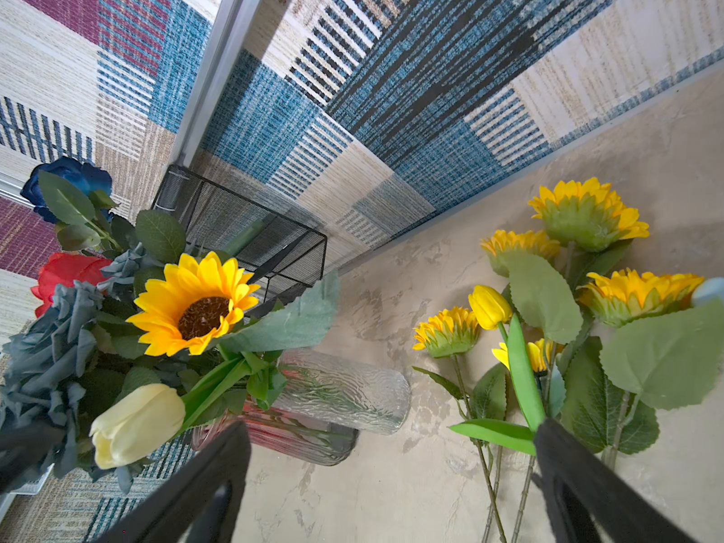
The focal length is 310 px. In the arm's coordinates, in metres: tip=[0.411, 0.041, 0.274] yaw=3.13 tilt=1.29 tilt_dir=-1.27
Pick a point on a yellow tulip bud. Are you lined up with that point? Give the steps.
Yellow tulip bud: at (140, 423)
Going straight down, the gripper lands at: (640, 502)
Offset right in the image ≈ -0.148 m
Offset up in the image ≈ 0.022 m
Image right, in the arm's axes = (cos(yaw), sin(yaw)) = (cos(3.13), sin(3.13)) = (-1.000, 0.012)
Image up, in the arm's axes = (-sin(yaw), cos(yaw)) = (-0.012, -1.000)
Move = offset right × image right + offset up × image up = -0.148 × (-1.000, 0.012) + 0.022 × (-0.012, -1.000) = (0.148, -0.024) m
New position = tip + move = (0.411, 0.041) + (0.148, -0.024) = (0.559, 0.017) m
Length of the move = √(0.148² + (-0.024)²) = 0.150 m
Lined up (within 0.02 m)? 0.150 ≥ 0.02, so no
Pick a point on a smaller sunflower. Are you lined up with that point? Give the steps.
Smaller sunflower: at (531, 242)
Going straight down, the gripper lands at: (640, 502)
Offset right in the image ≈ 0.006 m (measured parallel to the ground, though from here the point appears left of the landing spot)
Offset up in the image ≈ 0.212 m
Image right, in the arm's axes = (cos(yaw), sin(yaw)) = (cos(3.13), sin(3.13)) = (-1.000, 0.012)
Image up, in the arm's axes = (-sin(yaw), cos(yaw)) = (-0.012, -1.000)
Move = offset right × image right + offset up × image up = 0.006 × (-1.000, 0.012) + 0.212 × (-0.012, -1.000) = (-0.009, -0.212) m
New position = tip + move = (0.411, 0.041) + (-0.009, -0.212) = (0.402, -0.171) m
Length of the move = √((-0.009)² + (-0.212)²) = 0.212 m
Lined up (within 0.02 m)? 0.212 ≥ 0.02, so no
